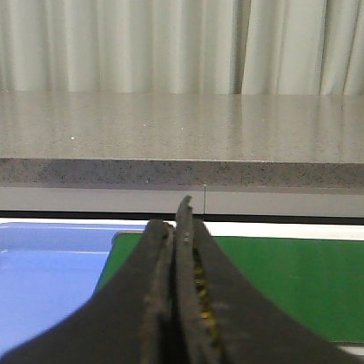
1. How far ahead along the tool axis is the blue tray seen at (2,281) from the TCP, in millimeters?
288 millimeters forward.
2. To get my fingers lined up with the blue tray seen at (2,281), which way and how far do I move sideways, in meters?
Something like 0.181 meters to the left.
